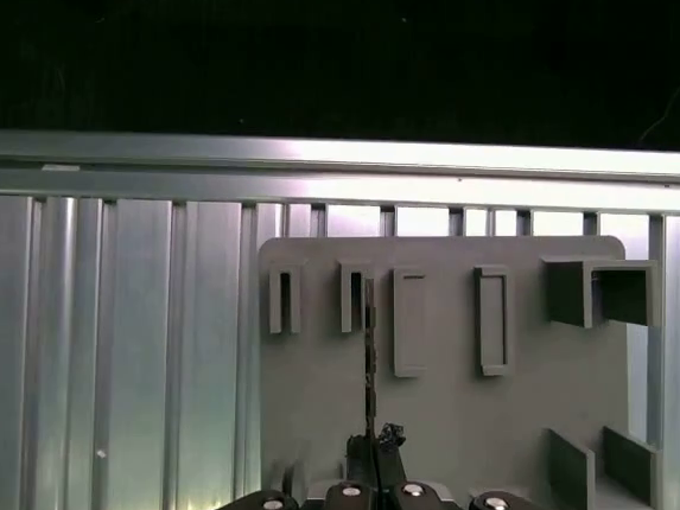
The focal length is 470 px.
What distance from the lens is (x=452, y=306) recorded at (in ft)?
0.86

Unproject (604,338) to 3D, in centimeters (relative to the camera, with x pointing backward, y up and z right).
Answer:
(-26.5, -4.8, 15.0)

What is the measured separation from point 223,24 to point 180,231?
2.931 ft

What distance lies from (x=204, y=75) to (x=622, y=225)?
0.93m

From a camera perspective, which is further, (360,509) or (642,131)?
(642,131)

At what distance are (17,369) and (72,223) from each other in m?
0.09

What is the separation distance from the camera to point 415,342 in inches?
9.97

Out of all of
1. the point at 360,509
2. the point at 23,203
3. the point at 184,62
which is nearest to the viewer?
the point at 360,509

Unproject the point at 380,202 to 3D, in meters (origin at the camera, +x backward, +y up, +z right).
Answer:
(-0.269, 0.030, 0.023)

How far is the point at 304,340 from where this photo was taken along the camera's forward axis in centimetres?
26.0

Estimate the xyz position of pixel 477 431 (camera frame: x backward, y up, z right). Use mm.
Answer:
(-261, -98, 77)

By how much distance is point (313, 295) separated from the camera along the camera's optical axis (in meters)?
0.26

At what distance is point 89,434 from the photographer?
0.859 ft

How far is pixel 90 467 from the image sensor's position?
0.26m

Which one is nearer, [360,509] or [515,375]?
[360,509]

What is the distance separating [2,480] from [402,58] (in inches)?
38.89

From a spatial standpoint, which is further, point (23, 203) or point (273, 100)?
point (273, 100)

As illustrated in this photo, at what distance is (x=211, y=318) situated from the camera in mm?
264

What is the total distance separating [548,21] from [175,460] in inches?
45.28

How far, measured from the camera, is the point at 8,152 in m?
0.26

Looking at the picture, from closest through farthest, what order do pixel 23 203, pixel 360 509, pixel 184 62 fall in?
pixel 360 509 < pixel 23 203 < pixel 184 62

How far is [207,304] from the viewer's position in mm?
264

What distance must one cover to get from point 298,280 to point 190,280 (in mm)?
69
